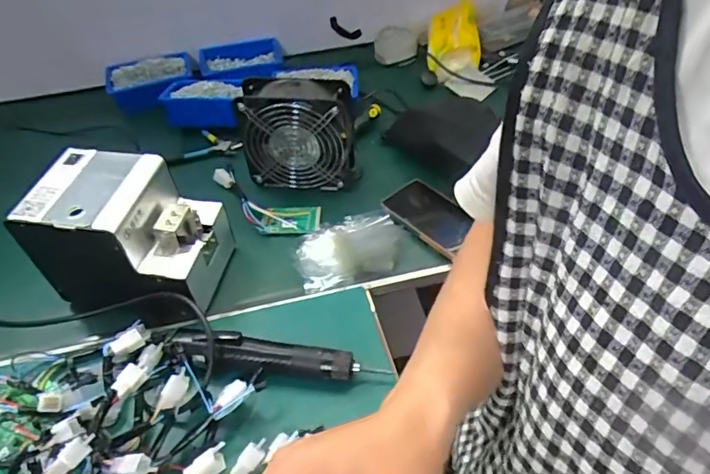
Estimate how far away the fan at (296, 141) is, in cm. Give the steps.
Edge pixels: (241, 134), (354, 134)
Physical size ≈ 15.6 cm
Size in pixels = 354 − 241 = 113 px
Focal length ≈ 500 px
Depth = focal length × physical size ÷ size in pixels = 500 × 15.6 ÷ 113 = 69.0 cm
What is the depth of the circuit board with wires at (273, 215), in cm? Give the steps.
Edge pixels: (212, 177), (318, 226)
Physical size ≈ 16.5 cm
Size in pixels = √((318 − 212)² + (226 − 177)²) = 117 px
Depth = focal length × physical size ÷ size in pixels = 500 × 16.5 ÷ 117 = 70.5 cm
